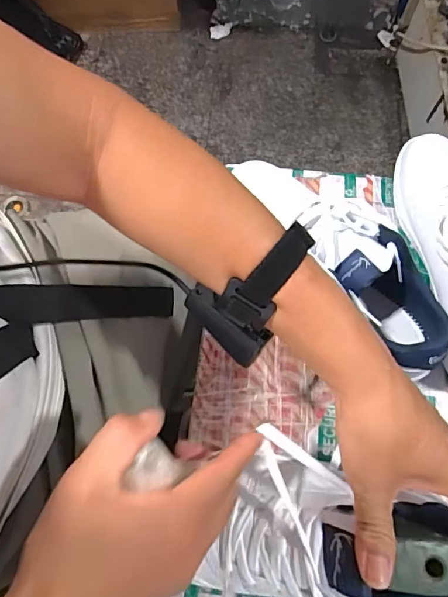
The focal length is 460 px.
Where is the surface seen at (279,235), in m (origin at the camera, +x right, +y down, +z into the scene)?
(0.038, -0.044, 0.305)

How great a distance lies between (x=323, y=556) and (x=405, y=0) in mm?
1499

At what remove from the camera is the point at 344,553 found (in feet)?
1.118

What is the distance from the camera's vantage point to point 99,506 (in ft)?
0.935

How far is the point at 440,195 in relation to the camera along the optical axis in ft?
1.495

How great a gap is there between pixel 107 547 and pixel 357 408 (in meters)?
0.165

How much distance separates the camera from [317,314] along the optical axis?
0.297 m

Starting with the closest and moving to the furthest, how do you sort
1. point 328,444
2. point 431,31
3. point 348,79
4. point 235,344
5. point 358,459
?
1. point 358,459
2. point 235,344
3. point 328,444
4. point 431,31
5. point 348,79

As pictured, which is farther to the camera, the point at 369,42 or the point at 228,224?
the point at 369,42

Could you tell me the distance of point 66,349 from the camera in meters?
0.448

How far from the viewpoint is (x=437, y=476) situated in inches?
12.59

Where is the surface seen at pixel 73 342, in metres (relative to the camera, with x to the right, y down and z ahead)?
(-0.142, 0.037, 0.456)

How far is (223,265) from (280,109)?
123.4 cm

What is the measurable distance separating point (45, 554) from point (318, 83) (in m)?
1.423

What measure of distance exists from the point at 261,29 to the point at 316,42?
195mm

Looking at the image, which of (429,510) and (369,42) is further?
(369,42)

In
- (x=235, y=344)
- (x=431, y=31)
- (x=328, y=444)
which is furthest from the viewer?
(x=431, y=31)

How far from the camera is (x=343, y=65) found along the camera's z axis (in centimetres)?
138.3

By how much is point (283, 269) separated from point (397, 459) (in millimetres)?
140

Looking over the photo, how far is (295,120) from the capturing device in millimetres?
1343

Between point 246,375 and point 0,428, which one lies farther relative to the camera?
point 246,375

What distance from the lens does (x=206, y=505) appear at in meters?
0.313

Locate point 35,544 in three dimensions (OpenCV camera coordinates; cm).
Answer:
(-10.1, 12.9, 28.1)
